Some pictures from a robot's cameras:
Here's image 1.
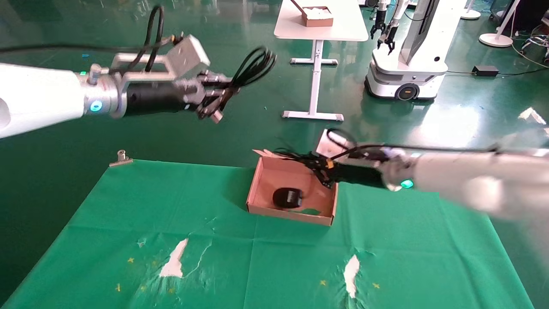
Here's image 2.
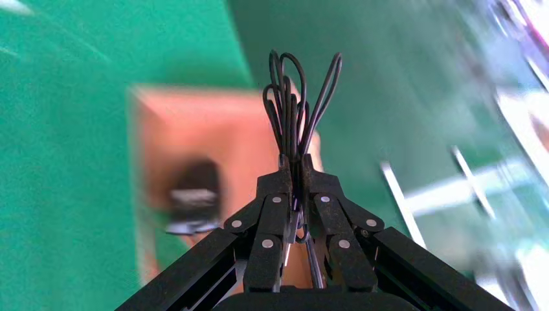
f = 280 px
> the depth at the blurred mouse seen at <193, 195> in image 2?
about 310 millimetres
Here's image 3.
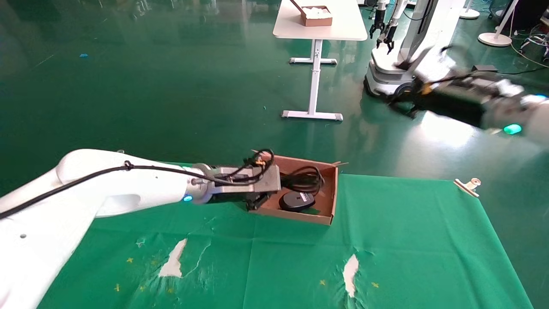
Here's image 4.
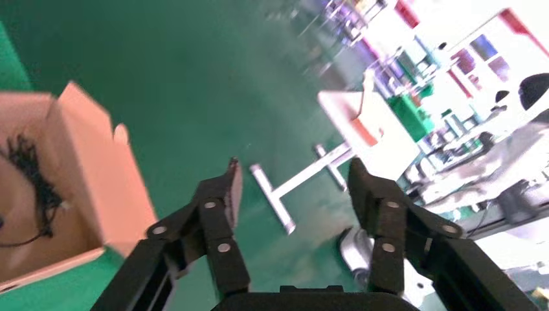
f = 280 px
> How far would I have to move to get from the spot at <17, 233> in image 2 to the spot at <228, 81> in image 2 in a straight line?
about 281 millimetres
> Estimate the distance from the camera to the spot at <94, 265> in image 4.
about 378 millimetres
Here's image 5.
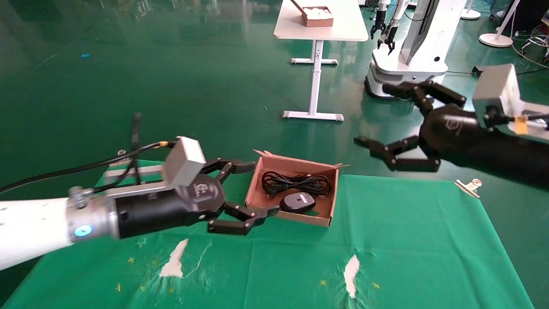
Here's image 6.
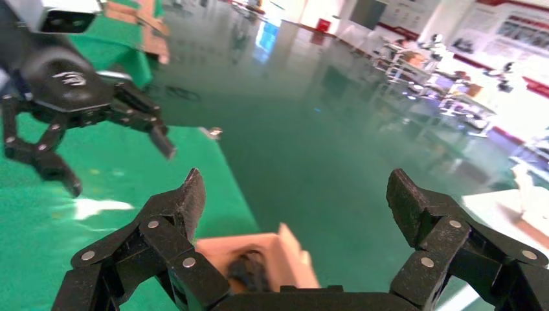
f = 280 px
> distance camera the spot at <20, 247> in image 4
about 339 millimetres
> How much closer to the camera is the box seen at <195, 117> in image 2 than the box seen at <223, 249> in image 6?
242 millimetres
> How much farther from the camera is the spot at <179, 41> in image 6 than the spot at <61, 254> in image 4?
3302 millimetres
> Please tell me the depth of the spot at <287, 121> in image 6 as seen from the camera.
about 2796 millimetres
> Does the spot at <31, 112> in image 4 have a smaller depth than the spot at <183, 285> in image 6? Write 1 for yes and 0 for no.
0
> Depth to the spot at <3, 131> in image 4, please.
about 390 millimetres
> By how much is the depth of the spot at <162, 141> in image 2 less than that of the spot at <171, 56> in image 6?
2852 millimetres
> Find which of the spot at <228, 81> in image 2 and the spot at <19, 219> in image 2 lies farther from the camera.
the spot at <228, 81> in image 2
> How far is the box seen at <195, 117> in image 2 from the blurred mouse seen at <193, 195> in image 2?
about 101 millimetres
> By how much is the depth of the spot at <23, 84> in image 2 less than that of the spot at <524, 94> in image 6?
4394 millimetres
